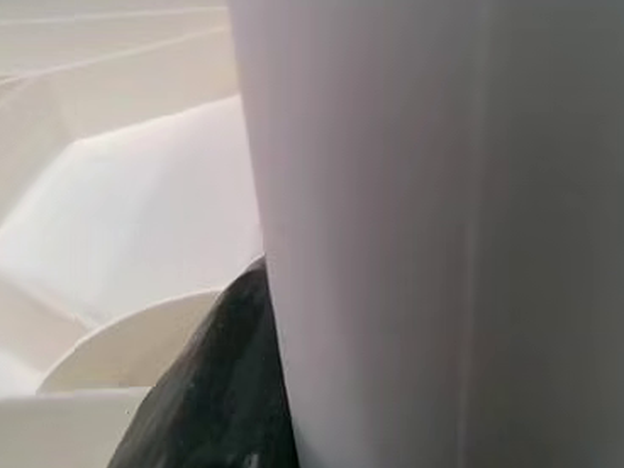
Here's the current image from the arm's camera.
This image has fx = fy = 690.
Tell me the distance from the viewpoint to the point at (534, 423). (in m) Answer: 0.052 m
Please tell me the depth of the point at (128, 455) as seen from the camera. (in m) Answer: 0.062 m
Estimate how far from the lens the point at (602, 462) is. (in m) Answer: 0.054 m
